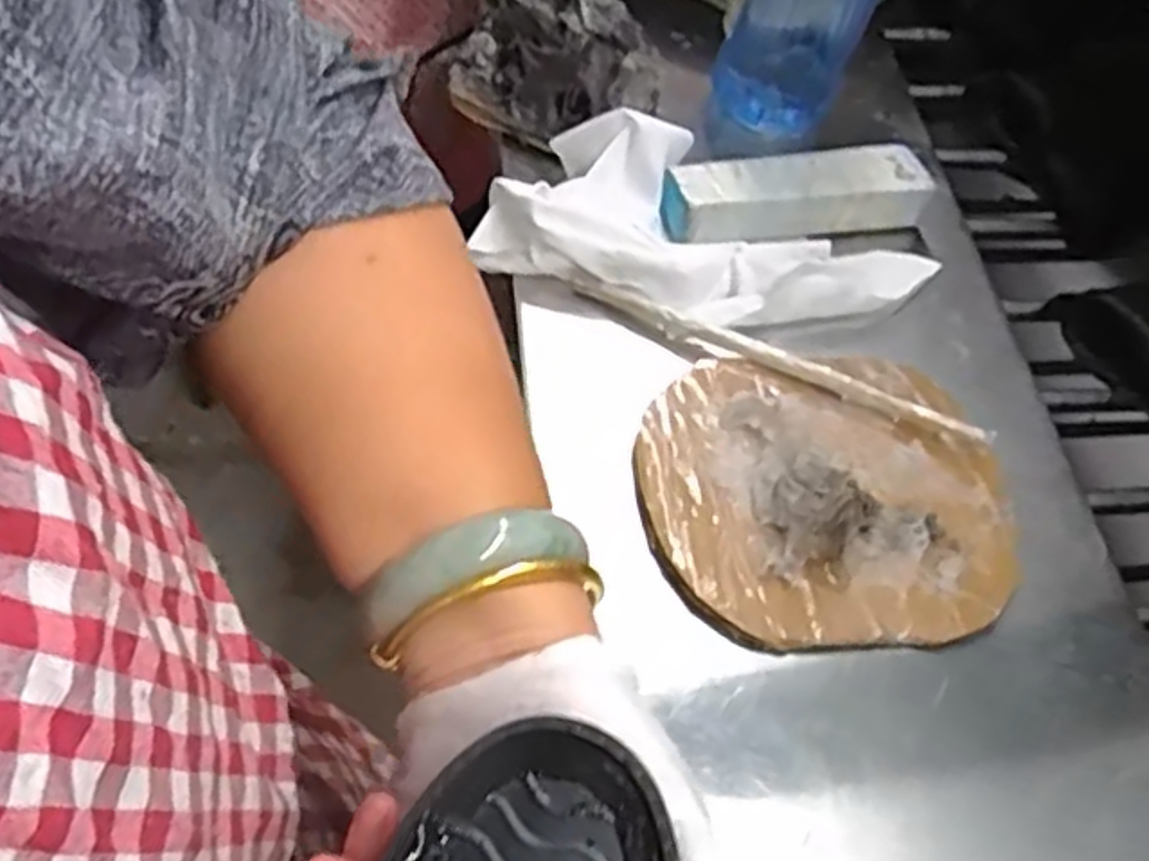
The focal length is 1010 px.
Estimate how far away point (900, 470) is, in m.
0.40
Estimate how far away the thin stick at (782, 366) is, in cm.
44.7
